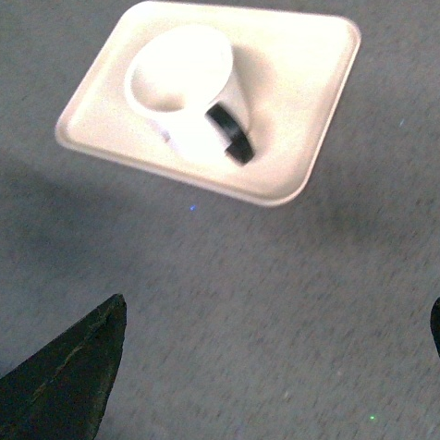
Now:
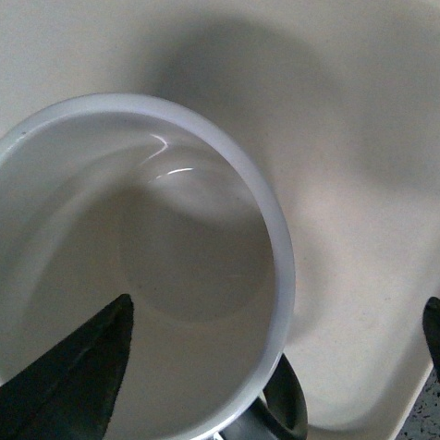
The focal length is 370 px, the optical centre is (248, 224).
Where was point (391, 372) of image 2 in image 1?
[297, 166]
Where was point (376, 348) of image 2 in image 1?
[289, 157]
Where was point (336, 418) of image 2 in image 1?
[272, 191]
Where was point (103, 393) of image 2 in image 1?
on the gripper
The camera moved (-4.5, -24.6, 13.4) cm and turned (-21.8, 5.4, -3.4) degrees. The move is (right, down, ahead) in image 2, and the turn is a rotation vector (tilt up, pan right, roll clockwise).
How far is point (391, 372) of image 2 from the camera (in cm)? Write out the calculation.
Match in image 1: (297, 166)
Lens distortion: small
With the camera's turn undone = (297, 166) rotated by (21.8, -5.4, 3.4) degrees = (274, 8)
Shift in y = 8 - 372 = -364 px
Pixels from centre = 8 - 224 = -216 px
Depth = (focal length * move down - pixels from centre * move ahead) / shift = (370 * (-24.6) - (-216) * 13.4) / (-364) = (-9102 - (-2894.4)) / (-364) = -6207.6 / (-364) = 17.1 cm
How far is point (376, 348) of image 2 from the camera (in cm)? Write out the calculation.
Match in image 1: (289, 157)
Lens distortion: small
With the camera's turn undone = (289, 157) rotated by (21.8, -5.4, 3.4) degrees = (266, -5)
Shift in y = -5 - 348 = -353 px
Pixels from centre = -5 - 224 = -229 px
Depth = (focal length * move down - pixels from centre * move ahead) / shift = (370 * (-24.6) - (-229) * 13.4) / (-353) = (-9102 - (-3068.6)) / (-353) = -6033.4 / (-353) = 17.1 cm
